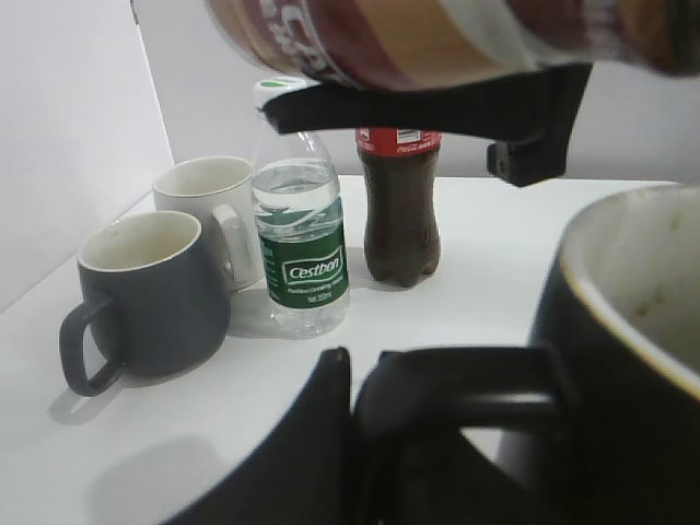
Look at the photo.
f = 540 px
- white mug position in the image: (213, 213)
